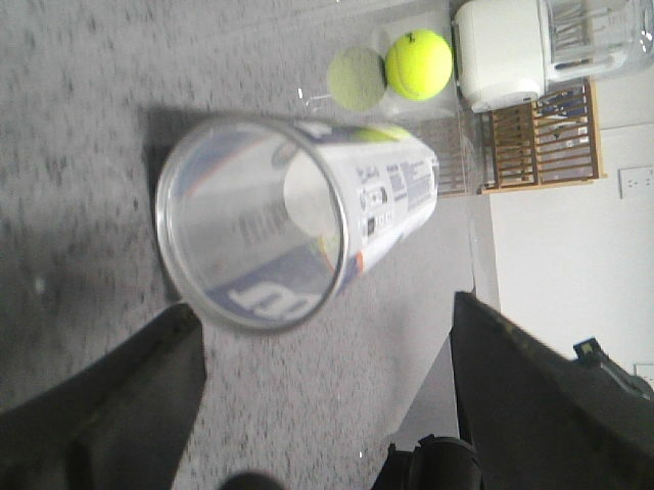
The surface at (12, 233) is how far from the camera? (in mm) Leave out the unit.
129
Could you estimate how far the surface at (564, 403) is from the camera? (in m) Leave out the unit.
0.072
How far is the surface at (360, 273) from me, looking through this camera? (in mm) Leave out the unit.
201
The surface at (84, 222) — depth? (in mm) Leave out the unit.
149
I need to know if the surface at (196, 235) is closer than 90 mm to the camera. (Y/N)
N
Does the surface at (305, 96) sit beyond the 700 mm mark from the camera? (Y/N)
N
